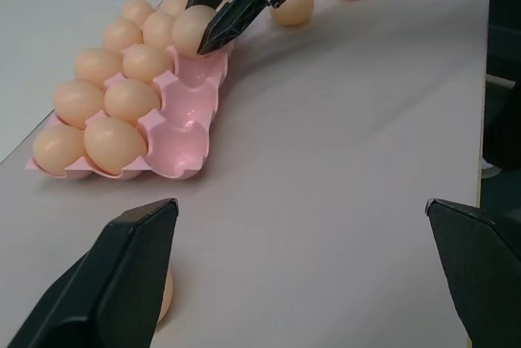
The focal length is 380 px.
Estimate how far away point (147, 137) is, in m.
0.28
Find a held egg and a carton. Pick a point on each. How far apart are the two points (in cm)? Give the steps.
Held egg: pixel (193, 29), depth ≈ 32.7 cm
Carton: pixel (181, 115), depth ≈ 31.1 cm
Gap across the image ≈ 7.9 cm
Depth gap = 32.7 - 31.1 = 1.6 cm
Straight-line distance = sqrt(gap across the image^2 + depth gap^2) = sqrt(7.9^2 + 1.6^2) = 8.1 cm
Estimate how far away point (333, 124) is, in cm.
30.2
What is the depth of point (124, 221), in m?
0.08
